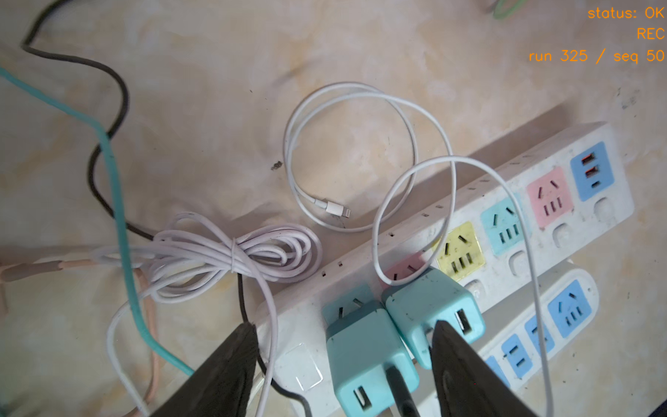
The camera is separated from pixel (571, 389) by 24 cm.
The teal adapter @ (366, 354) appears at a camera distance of 13 cm.
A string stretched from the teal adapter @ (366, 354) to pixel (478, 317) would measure 6 cm.
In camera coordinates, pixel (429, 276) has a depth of 15 cm.
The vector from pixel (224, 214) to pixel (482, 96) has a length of 22 cm.
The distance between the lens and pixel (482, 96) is 20 cm.
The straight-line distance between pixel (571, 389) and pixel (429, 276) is 23 cm.
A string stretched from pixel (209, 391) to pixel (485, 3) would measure 28 cm.
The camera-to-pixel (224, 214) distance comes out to 18 cm.
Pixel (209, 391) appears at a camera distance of 7 cm.
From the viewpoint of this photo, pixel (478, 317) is 13 cm away.
